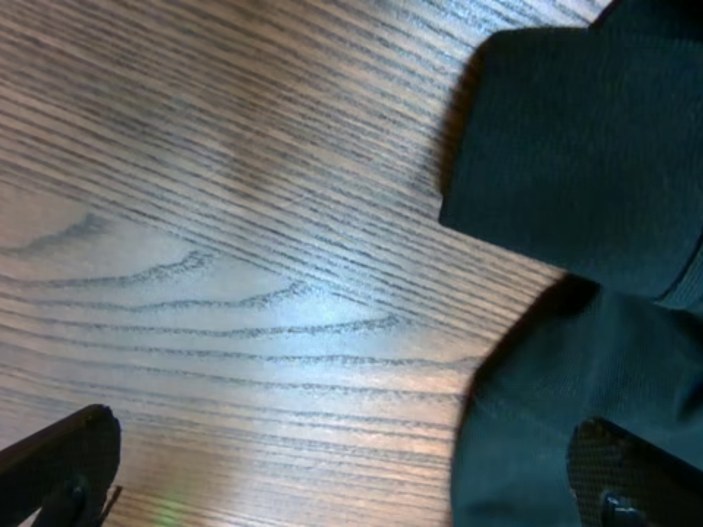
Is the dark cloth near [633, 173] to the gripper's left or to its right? right
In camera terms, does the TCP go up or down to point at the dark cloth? up
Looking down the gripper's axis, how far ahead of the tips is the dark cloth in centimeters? 4.2 cm
